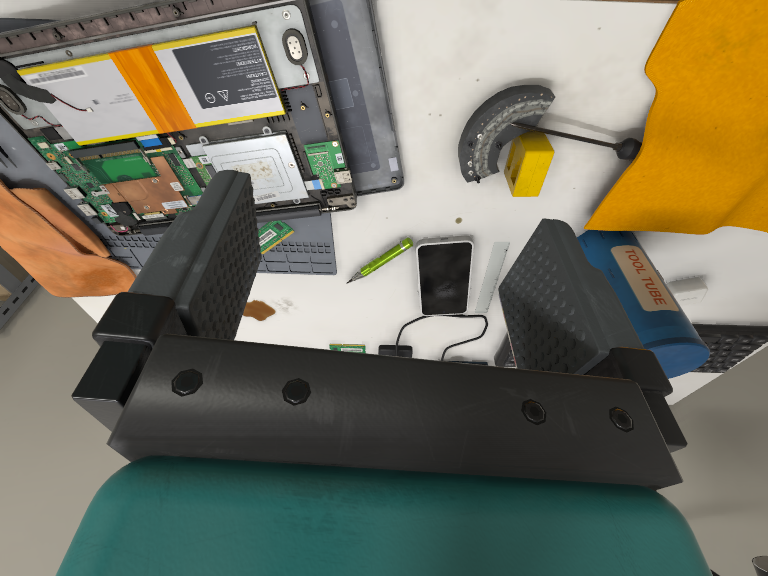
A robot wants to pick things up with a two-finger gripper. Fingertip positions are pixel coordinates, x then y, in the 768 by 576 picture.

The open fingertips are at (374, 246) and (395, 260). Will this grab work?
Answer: Yes

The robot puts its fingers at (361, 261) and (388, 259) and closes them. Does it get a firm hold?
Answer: No

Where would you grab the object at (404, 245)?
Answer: [[369, 250], [390, 263]]

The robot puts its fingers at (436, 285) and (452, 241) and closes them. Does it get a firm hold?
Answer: No

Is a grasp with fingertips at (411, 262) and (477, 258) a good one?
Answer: Yes

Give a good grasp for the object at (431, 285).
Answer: [[412, 280], [475, 276]]

